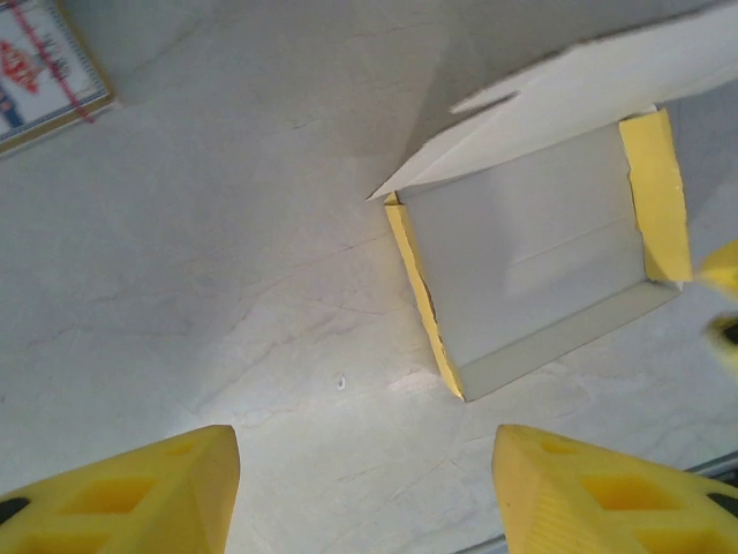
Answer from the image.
Could you estimate how far the paper box near (542, 237) is from the camera, in cm? Return JSON. Answer: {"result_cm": 33.4}
